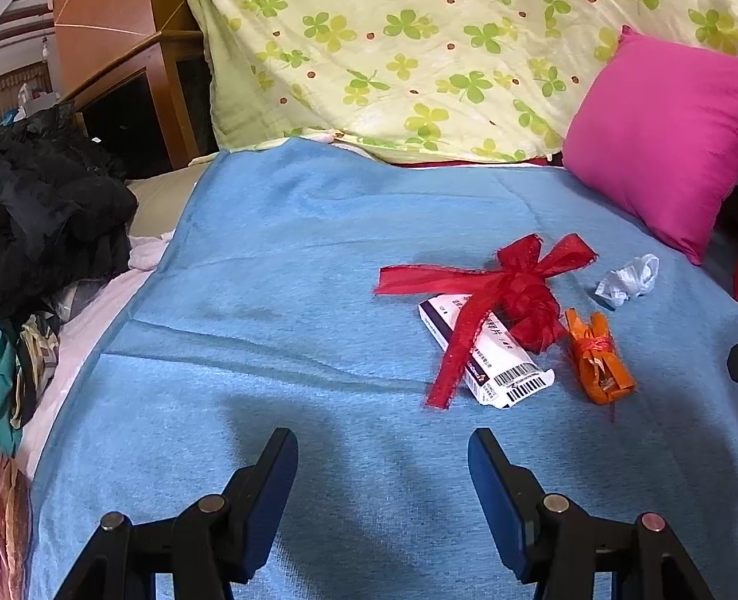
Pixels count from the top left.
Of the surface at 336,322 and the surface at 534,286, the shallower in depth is the surface at 534,286.
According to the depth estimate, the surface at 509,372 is 0.186 meters from the camera.
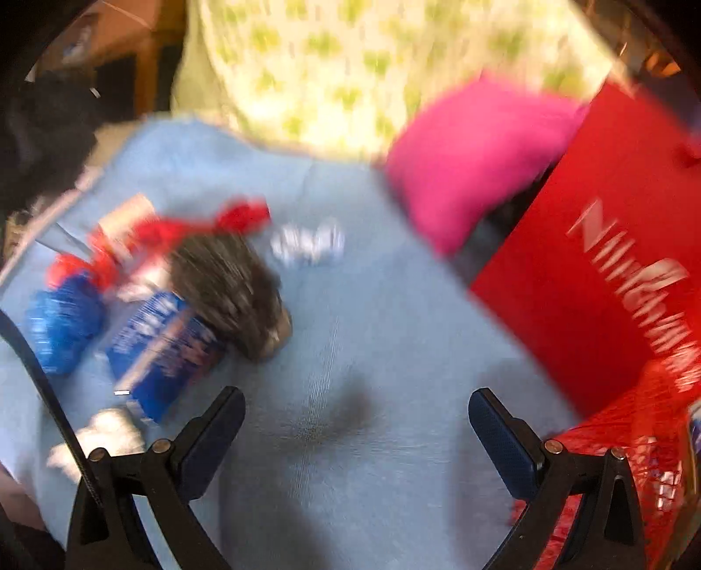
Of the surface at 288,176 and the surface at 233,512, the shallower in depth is the surface at 233,512.
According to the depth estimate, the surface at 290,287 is 0.236 meters from the camera.
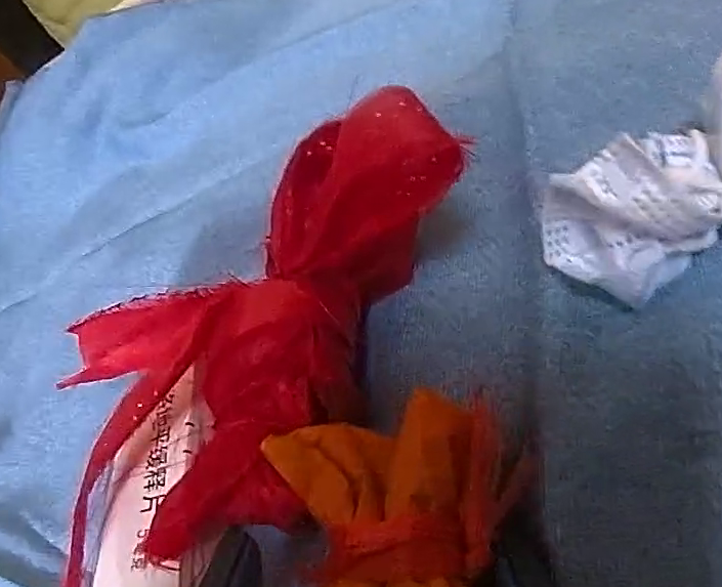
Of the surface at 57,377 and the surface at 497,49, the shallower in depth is the surface at 497,49.
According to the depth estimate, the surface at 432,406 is 0.121 meters from the camera.
